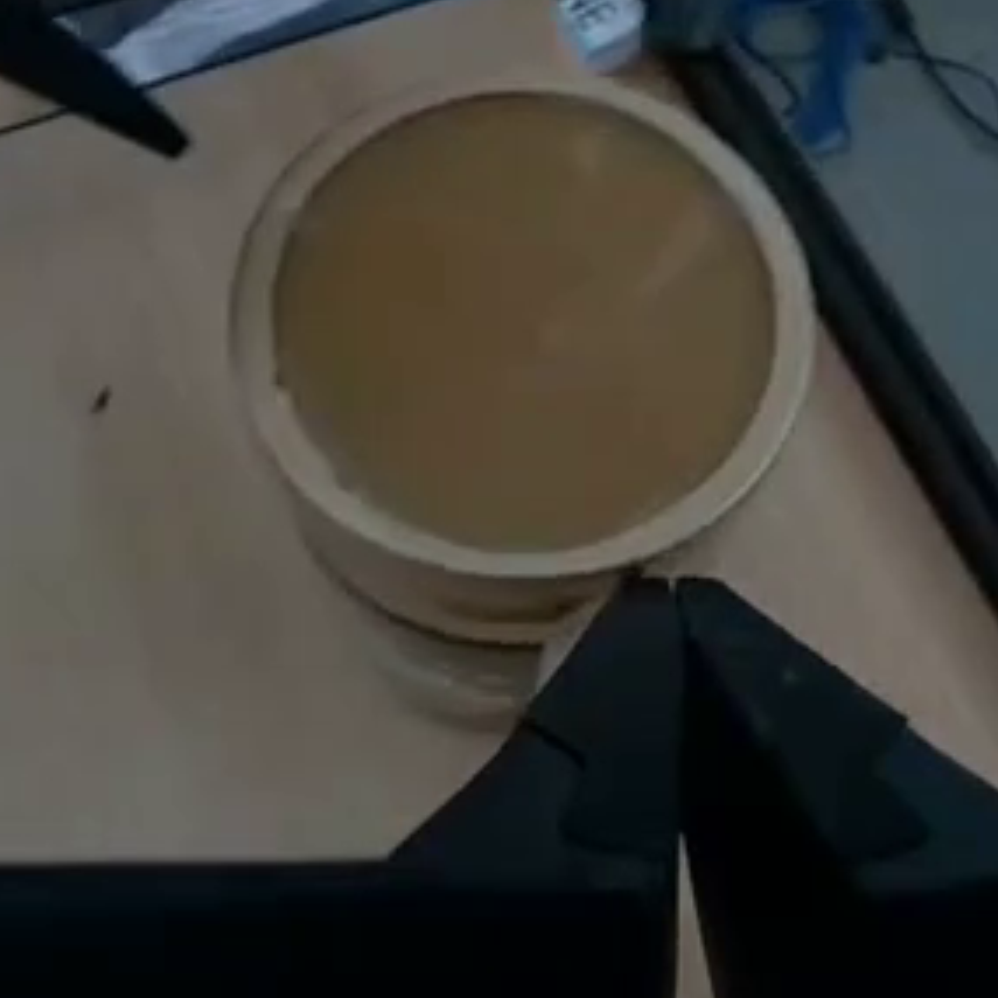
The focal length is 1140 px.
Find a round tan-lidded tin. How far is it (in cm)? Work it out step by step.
Position in the image: (523, 306)
Endpoints: (295, 493), (745, 165)
Apparent size = √((745 - 295)² + (493 - 165)²) = 557 px
Actual size ≈ 6.0 cm
Depth = focal length · actual size / apparent size = 1140 · 6.0 / 557 = 12.3 cm
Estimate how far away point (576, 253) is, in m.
0.133
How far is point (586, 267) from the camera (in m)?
0.133
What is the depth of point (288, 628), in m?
0.356
